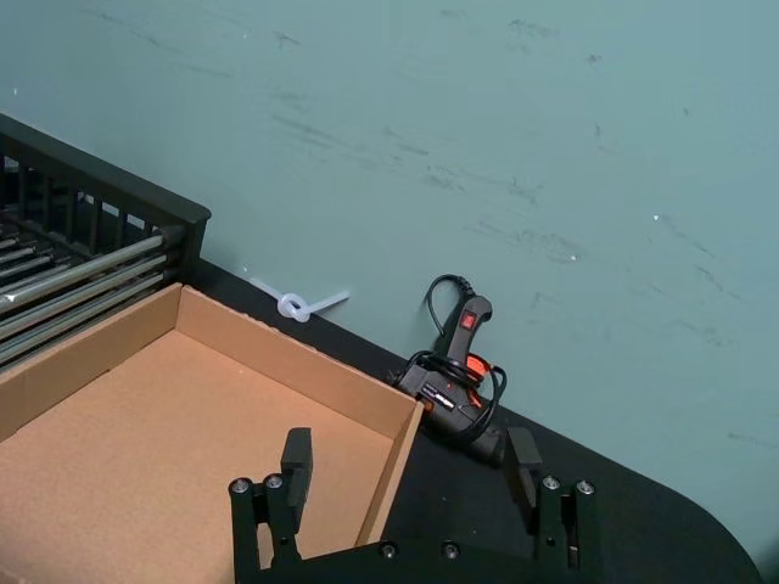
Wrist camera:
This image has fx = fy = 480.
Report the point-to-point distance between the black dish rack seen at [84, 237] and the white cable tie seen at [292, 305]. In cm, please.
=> about 17.7 cm
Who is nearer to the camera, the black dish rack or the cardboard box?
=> the cardboard box
